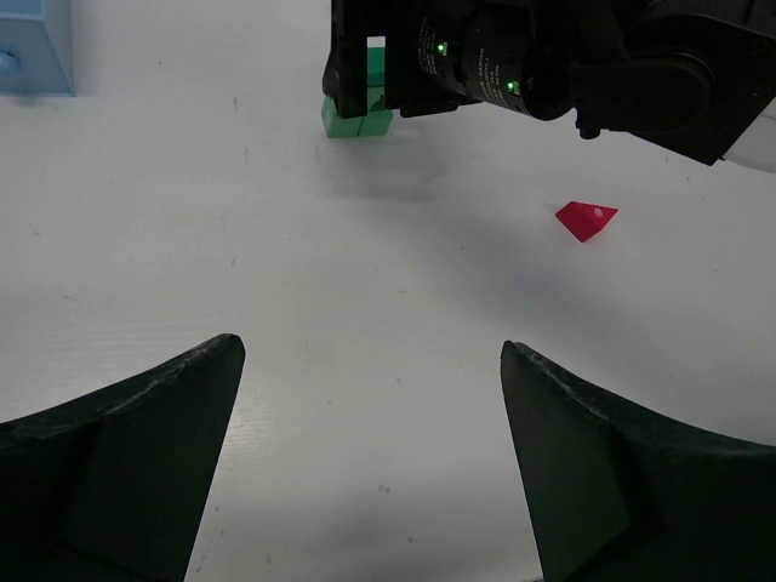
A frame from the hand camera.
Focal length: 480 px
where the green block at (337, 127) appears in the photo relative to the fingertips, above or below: above
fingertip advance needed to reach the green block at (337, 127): 32.0 centimeters
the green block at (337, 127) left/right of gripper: left
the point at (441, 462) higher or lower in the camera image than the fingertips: lower
